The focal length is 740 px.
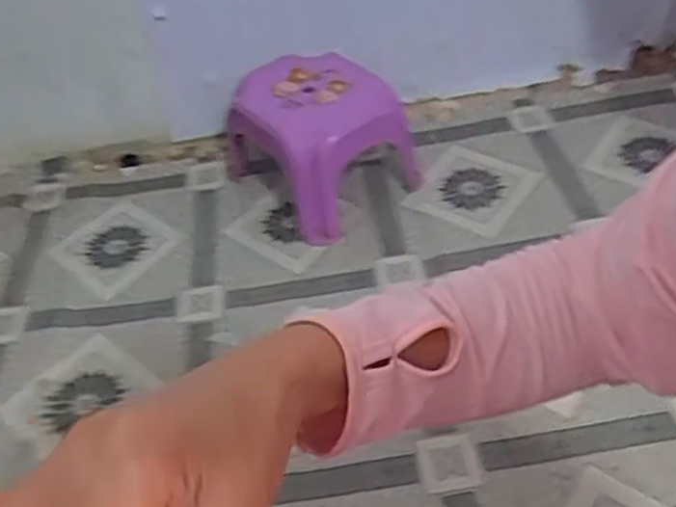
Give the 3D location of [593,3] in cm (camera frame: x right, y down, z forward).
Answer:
(57.0, -55.9, 165.8)

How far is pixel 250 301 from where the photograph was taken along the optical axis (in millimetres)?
1372

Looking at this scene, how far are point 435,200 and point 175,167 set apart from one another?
615 millimetres

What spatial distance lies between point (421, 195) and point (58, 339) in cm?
75.9

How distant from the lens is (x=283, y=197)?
1600 millimetres

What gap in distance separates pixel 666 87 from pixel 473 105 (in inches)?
16.98

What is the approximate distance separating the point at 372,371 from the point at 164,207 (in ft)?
4.46

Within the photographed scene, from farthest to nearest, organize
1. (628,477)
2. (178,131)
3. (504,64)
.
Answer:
(178,131) > (504,64) > (628,477)

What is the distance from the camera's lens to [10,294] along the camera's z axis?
55.48 inches

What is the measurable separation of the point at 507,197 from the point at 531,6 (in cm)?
44.1

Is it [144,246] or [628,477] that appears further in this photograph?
[144,246]

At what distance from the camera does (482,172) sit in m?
1.55

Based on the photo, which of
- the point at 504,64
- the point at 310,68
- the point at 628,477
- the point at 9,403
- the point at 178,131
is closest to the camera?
the point at 628,477

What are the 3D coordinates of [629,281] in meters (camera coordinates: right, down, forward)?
(0.133, 0.013, 0.340)

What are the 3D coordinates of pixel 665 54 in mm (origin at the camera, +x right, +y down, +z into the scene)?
(759, -461, 1723)

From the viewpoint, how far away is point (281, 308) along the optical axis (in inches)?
53.01

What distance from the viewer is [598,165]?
1.54 meters

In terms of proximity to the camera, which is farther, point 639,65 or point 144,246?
point 639,65

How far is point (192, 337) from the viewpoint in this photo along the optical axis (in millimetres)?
1330

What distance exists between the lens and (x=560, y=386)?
38.6 cm

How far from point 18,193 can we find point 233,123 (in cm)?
58.5

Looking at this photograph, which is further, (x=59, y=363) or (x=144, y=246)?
(x=144, y=246)

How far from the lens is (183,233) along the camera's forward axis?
1536mm
